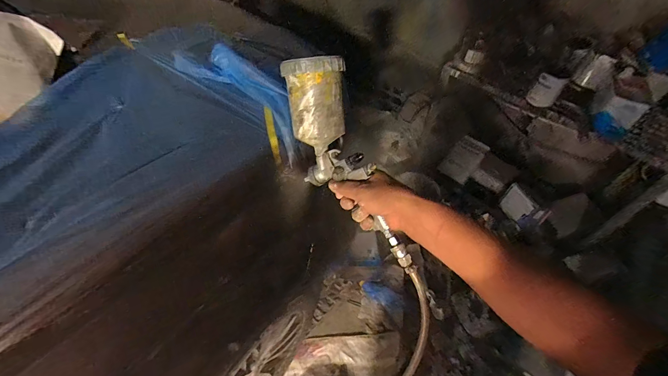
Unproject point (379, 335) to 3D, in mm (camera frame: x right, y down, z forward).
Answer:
(201, 657, 1393)

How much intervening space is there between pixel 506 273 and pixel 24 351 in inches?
27.31

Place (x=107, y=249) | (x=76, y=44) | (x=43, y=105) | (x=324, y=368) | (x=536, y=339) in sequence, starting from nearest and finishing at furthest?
(x=536, y=339)
(x=107, y=249)
(x=43, y=105)
(x=76, y=44)
(x=324, y=368)

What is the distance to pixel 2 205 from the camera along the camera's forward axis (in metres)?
0.396

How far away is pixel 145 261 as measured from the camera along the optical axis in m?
0.502

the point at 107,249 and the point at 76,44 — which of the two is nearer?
the point at 107,249

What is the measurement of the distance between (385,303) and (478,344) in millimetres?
399

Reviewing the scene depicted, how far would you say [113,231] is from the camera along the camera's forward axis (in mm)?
466

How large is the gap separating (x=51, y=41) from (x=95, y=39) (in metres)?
0.156

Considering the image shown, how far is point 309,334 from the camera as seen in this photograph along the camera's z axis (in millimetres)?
1385

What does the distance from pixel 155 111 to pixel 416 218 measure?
0.549m

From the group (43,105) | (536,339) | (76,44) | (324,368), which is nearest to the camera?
(536,339)

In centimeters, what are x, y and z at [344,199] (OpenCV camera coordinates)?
(1.7, 1.9, 51.5)

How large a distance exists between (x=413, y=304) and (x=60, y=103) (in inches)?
54.36

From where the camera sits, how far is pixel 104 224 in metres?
0.453

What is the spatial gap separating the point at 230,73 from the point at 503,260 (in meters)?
0.655

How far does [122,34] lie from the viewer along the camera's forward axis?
827mm

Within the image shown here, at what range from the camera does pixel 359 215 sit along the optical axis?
499mm

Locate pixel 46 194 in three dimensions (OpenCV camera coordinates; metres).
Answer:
(-0.390, 0.009, 0.425)

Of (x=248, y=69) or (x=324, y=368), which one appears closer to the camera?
(x=248, y=69)

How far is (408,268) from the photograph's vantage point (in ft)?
1.590

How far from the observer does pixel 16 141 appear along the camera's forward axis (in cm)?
49.6

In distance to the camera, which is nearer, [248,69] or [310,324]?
[248,69]
